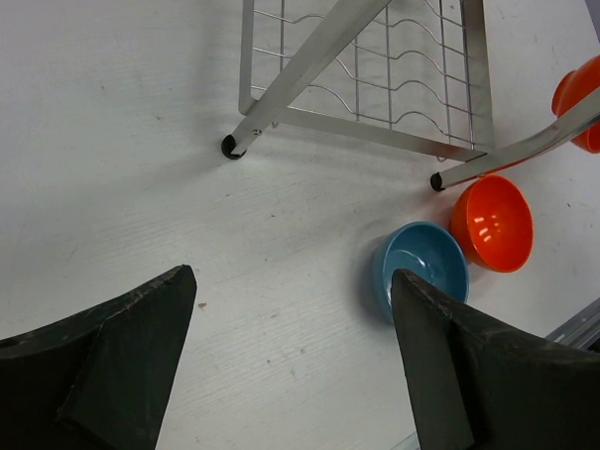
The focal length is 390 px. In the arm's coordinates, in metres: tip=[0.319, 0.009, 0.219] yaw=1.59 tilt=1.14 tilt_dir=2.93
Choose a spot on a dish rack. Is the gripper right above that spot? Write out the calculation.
Dish rack: pixel (386, 68)
Spot straight below the gripper: (190, 297)
Offset right in the image ≈ 0.213 m
Offset up in the image ≈ 0.277 m
Image right, in the arm's axes = (cos(yaw), sin(yaw)) = (cos(1.59), sin(1.59)) = (-0.019, 1.000)
Image up, in the arm's axes = (-sin(yaw), cos(yaw)) = (-1.000, -0.019)
Move = offset right × image right + offset up × image up = 0.213 × (-0.019, 1.000) + 0.277 × (-1.000, -0.019) = (-0.281, 0.208) m
Goal = tip + move = (0.319, 0.009) + (-0.281, 0.208) = (0.038, 0.217) m
Distance to move = √((-0.281)² + 0.208²) = 0.350 m
Lined up (within 0.02 m)? 0.350 ≥ 0.02, so no
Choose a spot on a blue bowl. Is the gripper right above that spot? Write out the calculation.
Blue bowl: pixel (421, 247)
Spot straight below the gripper: (190, 297)
Offset right in the image ≈ 0.245 m
Offset up in the image ≈ 0.059 m
Image right, in the arm's axes = (cos(yaw), sin(yaw)) = (cos(1.59), sin(1.59)) = (-0.019, 1.000)
Image up, in the arm's axes = (-sin(yaw), cos(yaw)) = (-1.000, -0.019)
Move = offset right × image right + offset up × image up = 0.245 × (-0.019, 1.000) + 0.059 × (-1.000, -0.019) = (-0.064, 0.244) m
Goal = tip + move = (0.319, 0.009) + (-0.064, 0.244) = (0.255, 0.253) m
Distance to move = √((-0.064)² + 0.244²) = 0.252 m
Lined up (within 0.02 m)? 0.252 ≥ 0.02, so no
